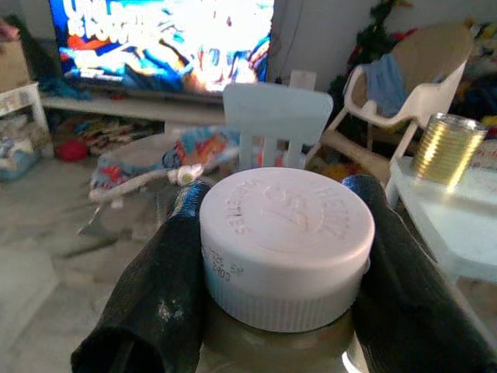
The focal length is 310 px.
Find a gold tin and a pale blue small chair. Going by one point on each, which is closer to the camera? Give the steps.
Gold tin: at (443, 147), depth: about 80.8 cm
Pale blue small chair: at (277, 125), depth: about 100.8 cm
Depths: 80.8 < 100.8
Closer to the camera: gold tin
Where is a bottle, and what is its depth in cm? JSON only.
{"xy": [286, 241], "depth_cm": 5.9}
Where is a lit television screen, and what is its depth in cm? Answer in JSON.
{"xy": [163, 39], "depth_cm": 150.3}
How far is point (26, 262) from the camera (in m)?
1.033
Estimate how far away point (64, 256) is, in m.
1.066
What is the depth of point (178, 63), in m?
1.552
